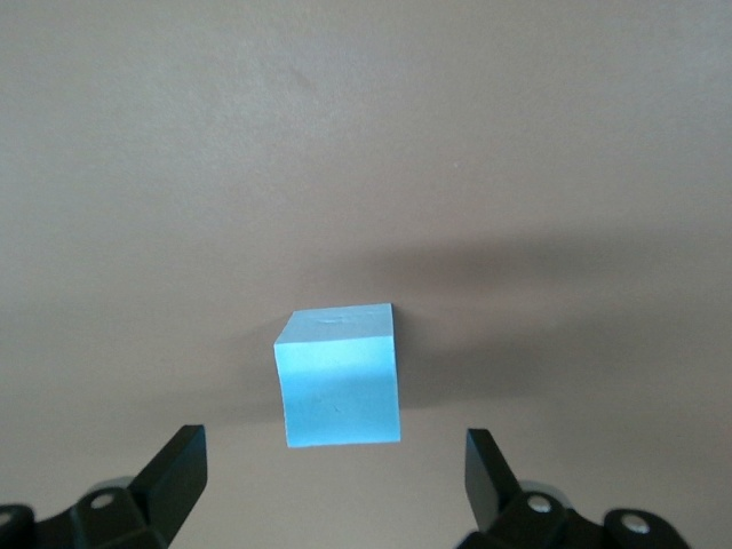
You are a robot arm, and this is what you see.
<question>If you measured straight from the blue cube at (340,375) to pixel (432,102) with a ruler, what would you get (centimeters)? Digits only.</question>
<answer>16.1</answer>
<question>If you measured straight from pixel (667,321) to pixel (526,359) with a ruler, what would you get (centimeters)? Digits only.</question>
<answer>9.1</answer>
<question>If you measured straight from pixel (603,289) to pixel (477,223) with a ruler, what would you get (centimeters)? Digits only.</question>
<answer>9.0</answer>
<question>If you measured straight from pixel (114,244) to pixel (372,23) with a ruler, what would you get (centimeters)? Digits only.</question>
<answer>20.3</answer>
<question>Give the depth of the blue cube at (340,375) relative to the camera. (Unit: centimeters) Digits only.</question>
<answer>22.5</answer>
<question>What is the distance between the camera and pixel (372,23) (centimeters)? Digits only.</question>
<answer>24.5</answer>
